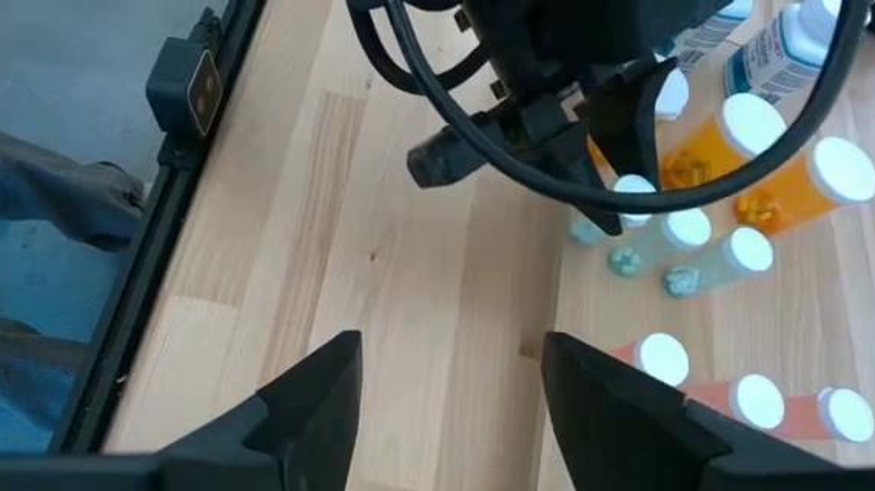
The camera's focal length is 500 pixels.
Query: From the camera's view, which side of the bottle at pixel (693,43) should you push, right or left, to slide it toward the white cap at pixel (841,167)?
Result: left
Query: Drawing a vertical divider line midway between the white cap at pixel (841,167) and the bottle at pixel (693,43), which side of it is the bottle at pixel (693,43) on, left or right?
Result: left
